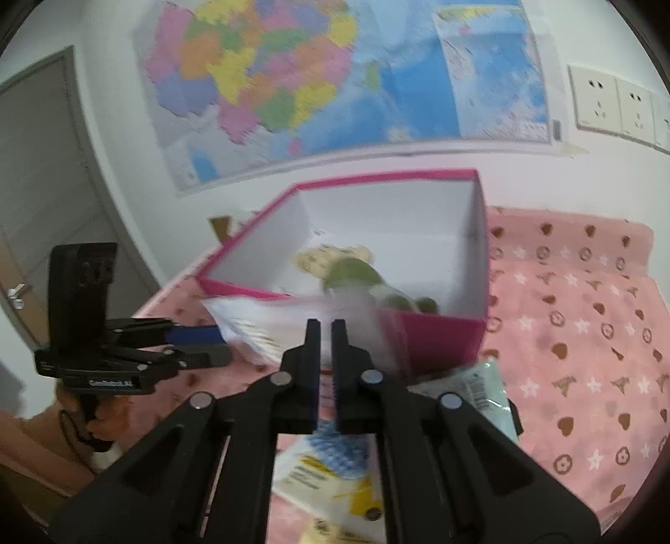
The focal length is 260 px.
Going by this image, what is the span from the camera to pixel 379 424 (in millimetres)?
65

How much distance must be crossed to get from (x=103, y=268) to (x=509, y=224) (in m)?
0.47

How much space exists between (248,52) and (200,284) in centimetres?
40.5

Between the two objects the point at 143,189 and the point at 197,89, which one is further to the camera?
the point at 143,189

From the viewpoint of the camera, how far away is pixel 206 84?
1.354 feet

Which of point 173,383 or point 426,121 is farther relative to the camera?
point 426,121

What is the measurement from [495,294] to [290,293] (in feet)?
0.87

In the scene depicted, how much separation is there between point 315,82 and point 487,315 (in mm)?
382

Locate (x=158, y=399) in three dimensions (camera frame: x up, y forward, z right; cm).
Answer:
(-17.7, 24.9, -21.6)

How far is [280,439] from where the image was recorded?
189 mm

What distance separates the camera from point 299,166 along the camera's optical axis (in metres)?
0.44

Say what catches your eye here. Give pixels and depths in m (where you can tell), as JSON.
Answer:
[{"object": "pink patterned cloth", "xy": [586, 334]}, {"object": "white plastic packet", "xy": [268, 320]}, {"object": "pale greenish packet", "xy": [478, 393]}, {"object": "pink box", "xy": [440, 339], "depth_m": 0.144}, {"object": "yellow-and-white packet", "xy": [335, 490]}, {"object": "wall map", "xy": [335, 75], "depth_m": 0.305}]

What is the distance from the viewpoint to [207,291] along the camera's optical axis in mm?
271

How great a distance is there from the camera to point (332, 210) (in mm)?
423

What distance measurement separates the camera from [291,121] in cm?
39.0

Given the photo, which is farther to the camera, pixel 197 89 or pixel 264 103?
pixel 197 89

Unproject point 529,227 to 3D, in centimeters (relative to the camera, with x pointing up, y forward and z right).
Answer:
(4.9, 27.2, 28.3)

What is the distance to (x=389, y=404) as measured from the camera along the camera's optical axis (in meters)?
0.06
